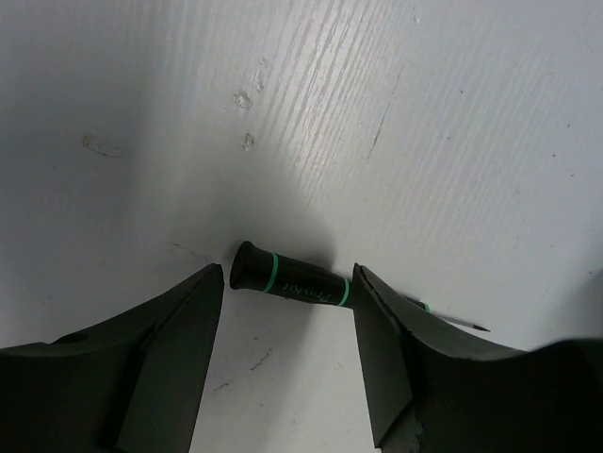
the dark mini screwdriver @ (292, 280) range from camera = 14.9 cm.
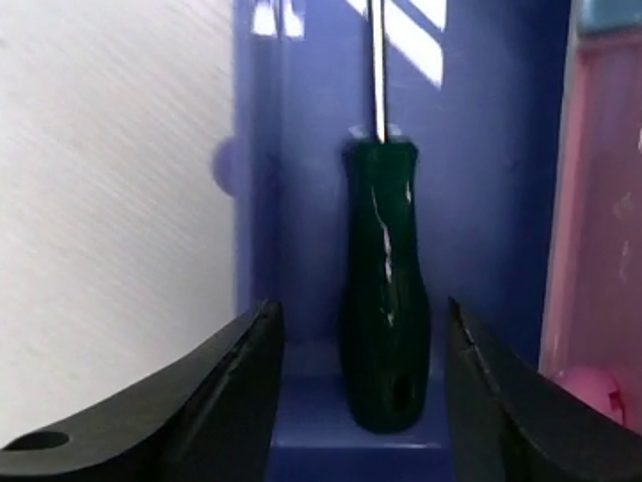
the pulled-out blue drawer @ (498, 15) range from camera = 22.7 cm.
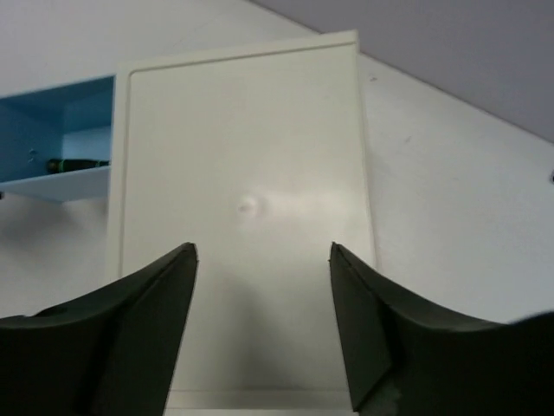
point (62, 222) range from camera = 40.3 cm.
